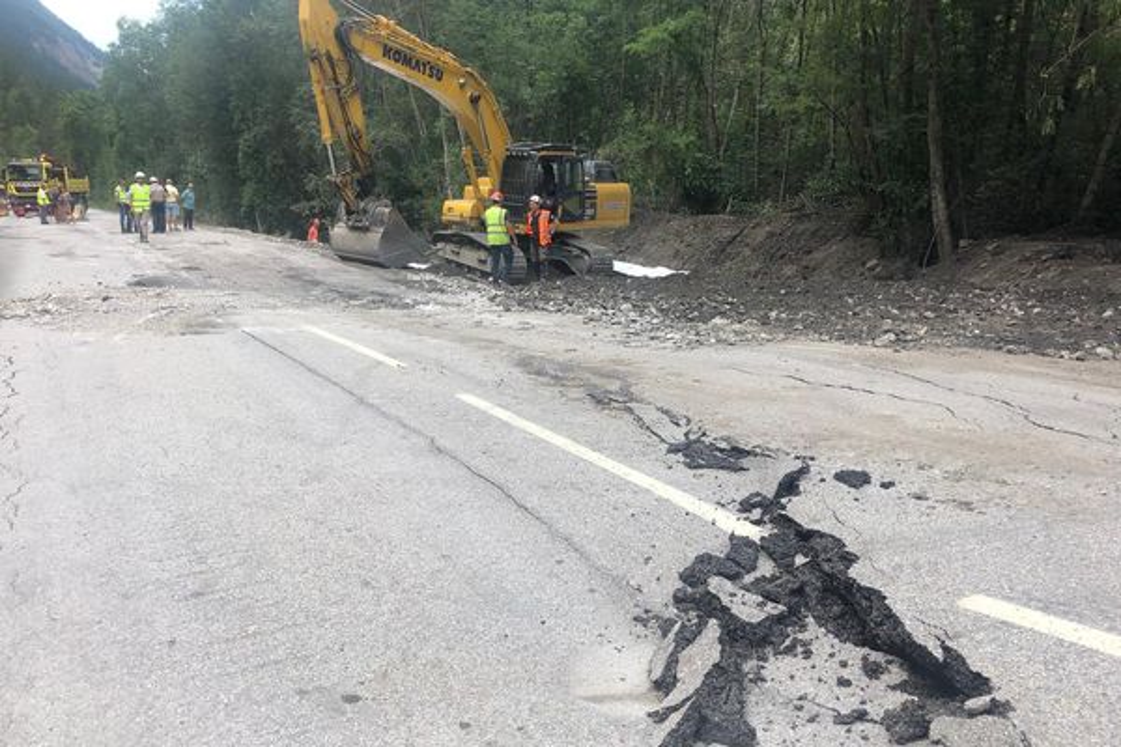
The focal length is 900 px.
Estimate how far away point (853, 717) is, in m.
3.24
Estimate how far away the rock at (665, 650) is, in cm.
372.0
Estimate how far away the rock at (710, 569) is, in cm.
448.0
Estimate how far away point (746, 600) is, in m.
4.14
